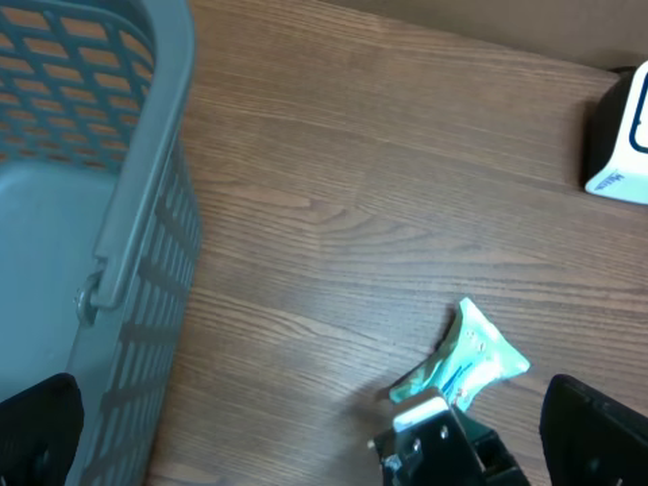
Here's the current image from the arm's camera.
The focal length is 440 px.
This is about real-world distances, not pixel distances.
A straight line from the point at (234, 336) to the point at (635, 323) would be 41.4 cm long.
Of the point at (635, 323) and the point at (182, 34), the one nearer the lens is the point at (182, 34).
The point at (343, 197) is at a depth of 48.0 cm.
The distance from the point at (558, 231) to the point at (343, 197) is 23.6 cm.
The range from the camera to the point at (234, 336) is 43.6 cm.
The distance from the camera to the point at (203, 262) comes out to 45.2 cm.
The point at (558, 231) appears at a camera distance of 48.5 cm.
